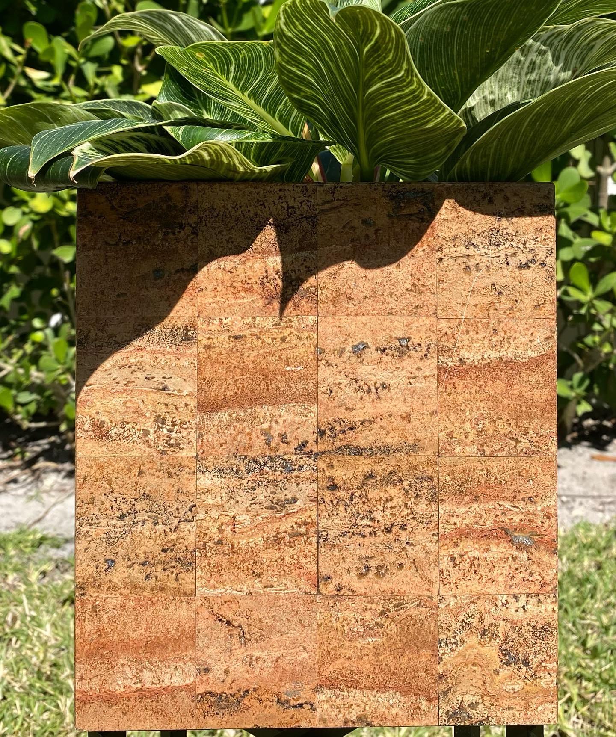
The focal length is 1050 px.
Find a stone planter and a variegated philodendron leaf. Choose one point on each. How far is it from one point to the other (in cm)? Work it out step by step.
Stone planter: pixel (315, 455), depth ≈ 80.7 cm
Variegated philodendron leaf: pixel (180, 164), depth ≈ 76.8 cm
Difference across the image ≈ 23.8 cm
Depth difference = 80.7 − 76.8 = 3.9 cm
Straight-line distance = √(difference across the image² + depth difference²) = √(23.8² + 3.9²) = 24.1 cm
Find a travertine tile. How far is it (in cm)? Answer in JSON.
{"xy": [378, 525], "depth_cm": 81.0}
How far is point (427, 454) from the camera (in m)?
0.809
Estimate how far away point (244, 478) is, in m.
0.809
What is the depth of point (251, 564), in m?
0.811
